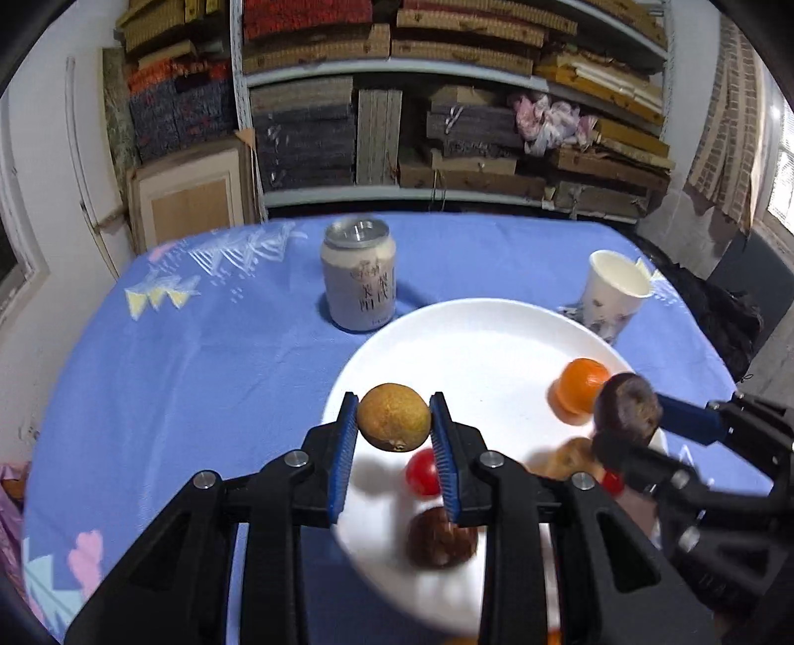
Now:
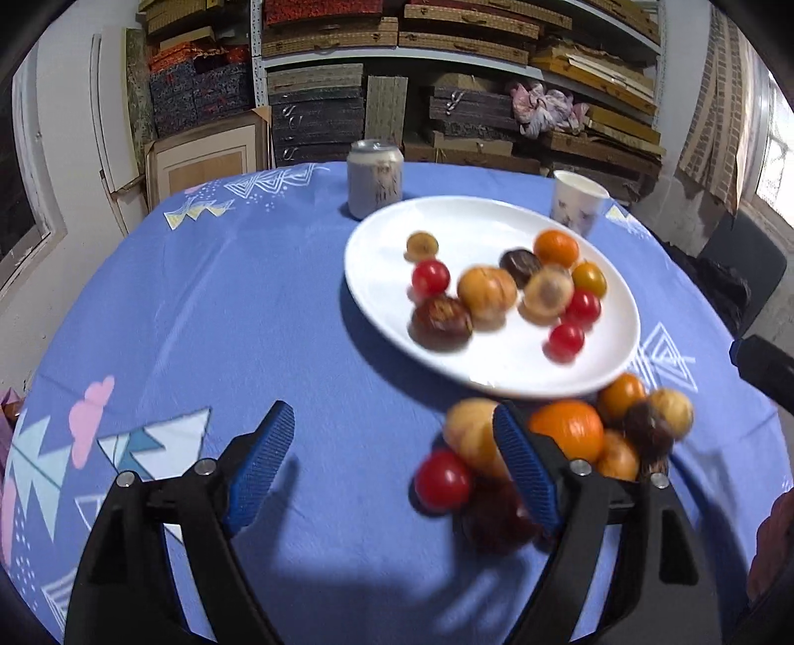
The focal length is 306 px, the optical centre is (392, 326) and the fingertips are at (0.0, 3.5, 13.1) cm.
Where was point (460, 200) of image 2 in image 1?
[468, 304]
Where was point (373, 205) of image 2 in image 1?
[358, 313]
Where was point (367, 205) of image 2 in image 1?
[351, 309]
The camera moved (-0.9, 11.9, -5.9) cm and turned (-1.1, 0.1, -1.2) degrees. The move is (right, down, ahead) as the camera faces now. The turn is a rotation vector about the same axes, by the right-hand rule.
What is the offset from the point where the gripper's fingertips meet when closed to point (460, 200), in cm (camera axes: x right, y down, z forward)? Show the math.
Match in image 1: (468, 304)
Lens distortion: too large to triangulate
Estimated depth ≈ 31.4 cm
Right of the camera ≈ 7.6 cm
Down from the camera ≈ -14.0 cm
From the fingertips = (right, down, depth) − fingertips = (7.6, -14.0, 31.4) − (0.0, 3.5, 13.1) = (7.6, -17.5, 18.3) cm
Between the fingers? no
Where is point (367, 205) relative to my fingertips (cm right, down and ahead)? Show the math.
Match in image 1: (351, 309)
Lens distortion: too large to triangulate
Estimated depth ≈ 32.5 cm
Right of the camera ≈ -2.7 cm
Down from the camera ≈ -13.7 cm
From the fingertips = (right, down, depth) − fingertips = (-2.7, -13.7, 32.5) − (0.0, 3.5, 13.1) = (-2.7, -17.2, 19.4) cm
Between the fingers? no
